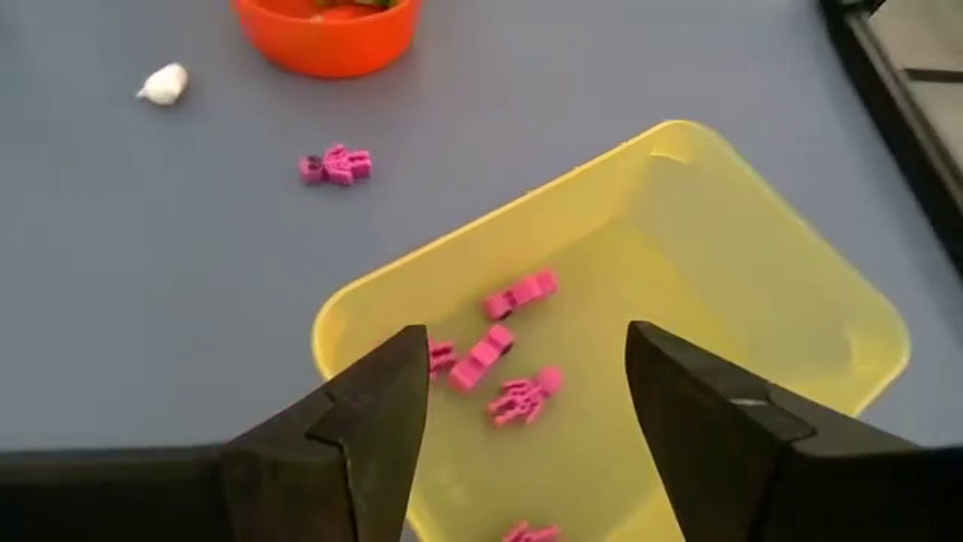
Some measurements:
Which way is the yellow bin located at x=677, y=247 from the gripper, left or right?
Right, that's it.

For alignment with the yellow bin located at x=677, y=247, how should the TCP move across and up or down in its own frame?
It's 89 millimeters right and 21 millimeters down.

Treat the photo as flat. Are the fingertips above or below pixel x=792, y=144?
In the photo, the fingertips are below pixel x=792, y=144.

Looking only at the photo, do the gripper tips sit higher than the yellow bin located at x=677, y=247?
No.

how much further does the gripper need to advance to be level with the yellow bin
About 142 millimeters, forward only.

